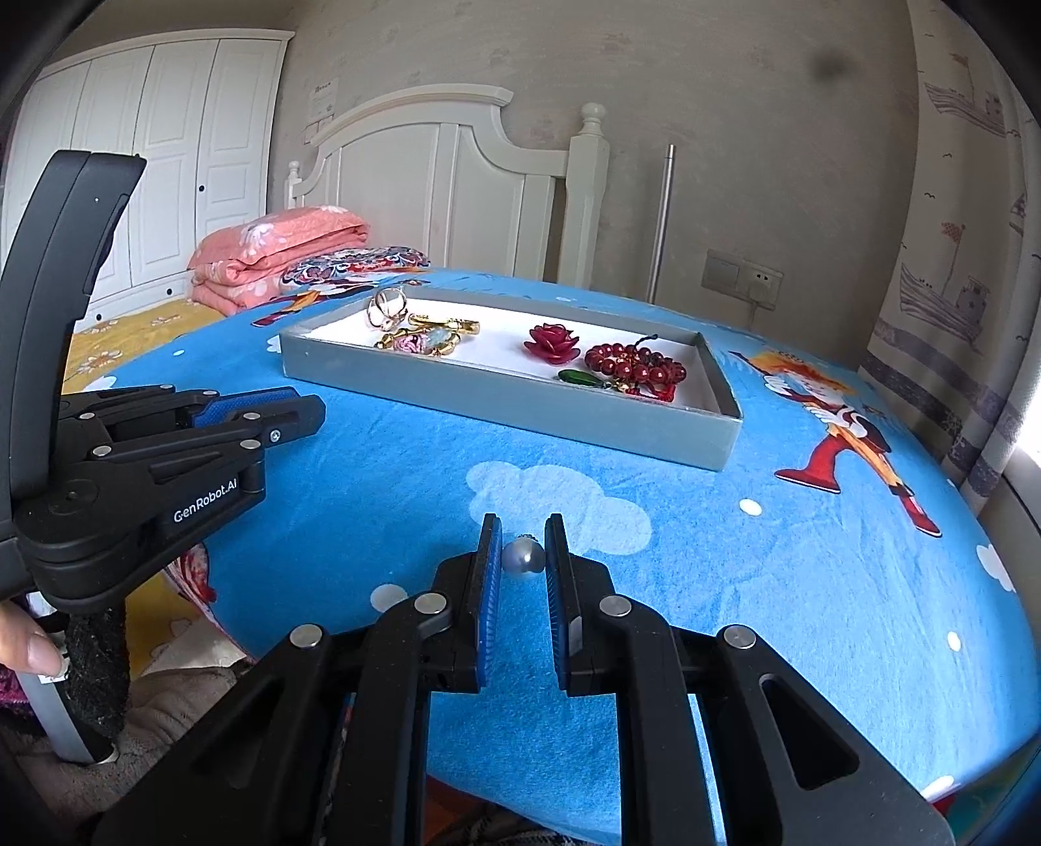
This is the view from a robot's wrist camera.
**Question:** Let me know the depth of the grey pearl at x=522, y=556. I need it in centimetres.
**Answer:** 12 cm

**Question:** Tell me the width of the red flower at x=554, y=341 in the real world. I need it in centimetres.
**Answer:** 4 cm

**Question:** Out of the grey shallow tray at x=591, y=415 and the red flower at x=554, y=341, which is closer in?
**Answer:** the grey shallow tray

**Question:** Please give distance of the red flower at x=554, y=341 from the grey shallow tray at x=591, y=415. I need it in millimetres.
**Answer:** 113 mm

